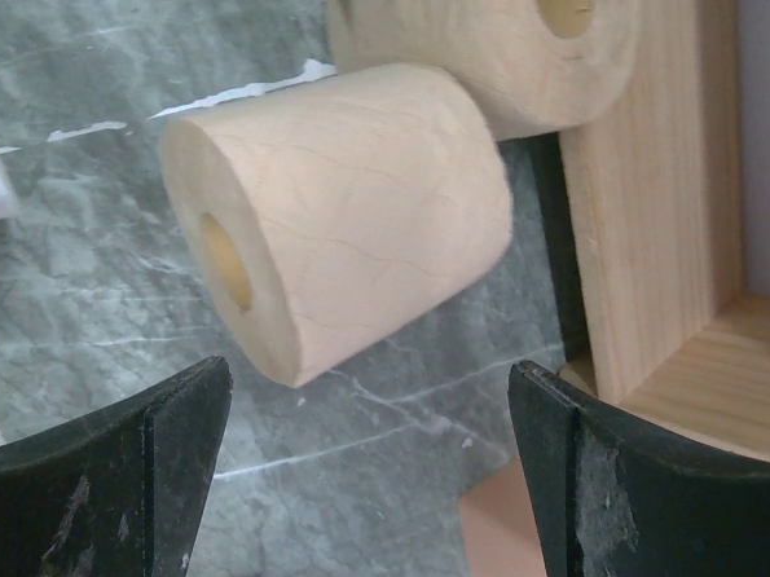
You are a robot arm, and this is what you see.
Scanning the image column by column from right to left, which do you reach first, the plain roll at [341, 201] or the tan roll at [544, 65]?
the tan roll

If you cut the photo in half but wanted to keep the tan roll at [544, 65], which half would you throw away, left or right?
left

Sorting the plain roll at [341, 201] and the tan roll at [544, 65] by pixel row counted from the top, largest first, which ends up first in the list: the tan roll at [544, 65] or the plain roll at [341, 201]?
the plain roll

